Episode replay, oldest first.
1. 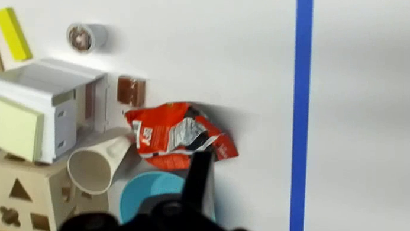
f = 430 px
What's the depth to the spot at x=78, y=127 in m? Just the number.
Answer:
0.711
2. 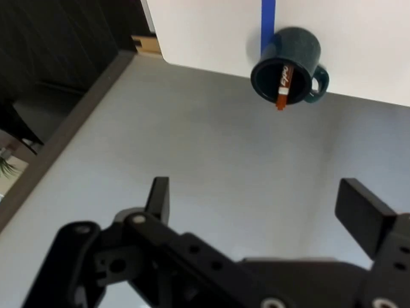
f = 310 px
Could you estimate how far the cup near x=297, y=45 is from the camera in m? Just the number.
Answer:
0.517
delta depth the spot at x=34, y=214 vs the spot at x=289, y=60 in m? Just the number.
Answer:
0.889
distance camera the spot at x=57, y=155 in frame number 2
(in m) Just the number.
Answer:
1.596
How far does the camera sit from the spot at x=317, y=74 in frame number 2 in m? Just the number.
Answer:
0.569
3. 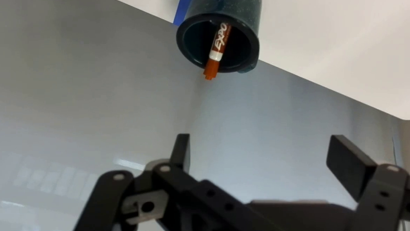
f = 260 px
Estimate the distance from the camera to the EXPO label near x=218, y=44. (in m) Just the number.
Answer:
0.339
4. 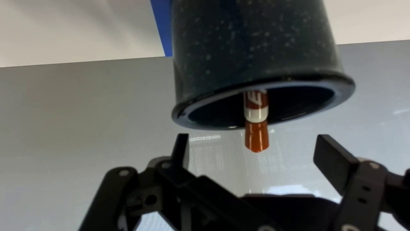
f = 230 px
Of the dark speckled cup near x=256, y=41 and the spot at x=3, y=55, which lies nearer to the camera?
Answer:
dark speckled cup near x=256, y=41
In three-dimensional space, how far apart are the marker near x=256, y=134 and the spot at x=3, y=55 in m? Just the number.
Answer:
0.231
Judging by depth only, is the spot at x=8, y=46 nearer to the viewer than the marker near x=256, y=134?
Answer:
no
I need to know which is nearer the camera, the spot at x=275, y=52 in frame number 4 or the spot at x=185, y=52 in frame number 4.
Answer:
spot at x=275, y=52 in frame number 4
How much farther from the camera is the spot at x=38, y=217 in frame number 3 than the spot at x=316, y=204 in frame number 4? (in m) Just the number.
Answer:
0.747
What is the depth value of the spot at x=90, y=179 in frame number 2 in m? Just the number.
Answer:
1.418
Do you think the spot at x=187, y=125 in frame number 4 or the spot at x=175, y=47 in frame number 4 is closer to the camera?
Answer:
spot at x=175, y=47 in frame number 4
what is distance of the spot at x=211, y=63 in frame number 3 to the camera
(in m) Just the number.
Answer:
0.346
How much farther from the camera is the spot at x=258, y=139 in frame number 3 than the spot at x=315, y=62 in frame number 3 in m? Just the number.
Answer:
0.732
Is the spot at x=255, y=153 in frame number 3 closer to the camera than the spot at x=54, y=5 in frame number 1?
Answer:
no
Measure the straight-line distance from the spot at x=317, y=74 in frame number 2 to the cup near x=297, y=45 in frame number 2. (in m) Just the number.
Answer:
0.080
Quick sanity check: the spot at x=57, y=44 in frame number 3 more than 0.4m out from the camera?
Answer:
yes
